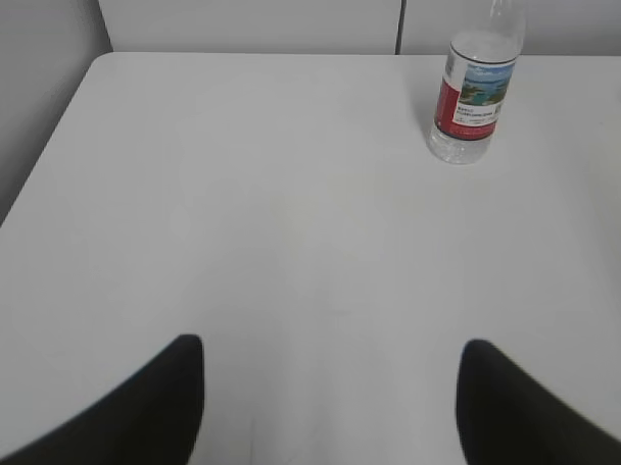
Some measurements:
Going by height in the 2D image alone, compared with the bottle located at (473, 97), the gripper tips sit lower.
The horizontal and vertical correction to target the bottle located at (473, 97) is 13.9 cm right and 2.2 cm up.
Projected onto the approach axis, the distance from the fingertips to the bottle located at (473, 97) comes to 41.9 cm.
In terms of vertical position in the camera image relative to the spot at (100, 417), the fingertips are further up.
